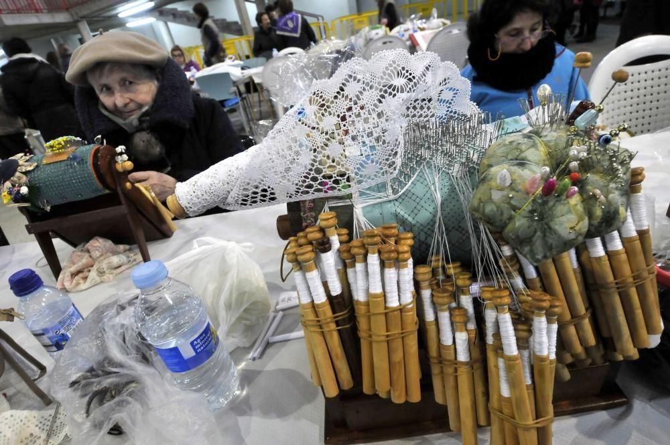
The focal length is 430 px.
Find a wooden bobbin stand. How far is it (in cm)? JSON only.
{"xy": [100, 215], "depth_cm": 69.1}
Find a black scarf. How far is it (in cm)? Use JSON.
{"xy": [512, 65], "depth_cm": 89.1}
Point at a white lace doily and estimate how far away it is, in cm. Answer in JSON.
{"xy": [336, 135], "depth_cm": 41.6}
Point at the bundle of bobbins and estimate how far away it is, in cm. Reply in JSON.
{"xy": [363, 297], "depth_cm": 37.3}
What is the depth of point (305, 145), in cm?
41.6
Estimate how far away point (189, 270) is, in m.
0.576
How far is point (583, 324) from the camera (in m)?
0.383
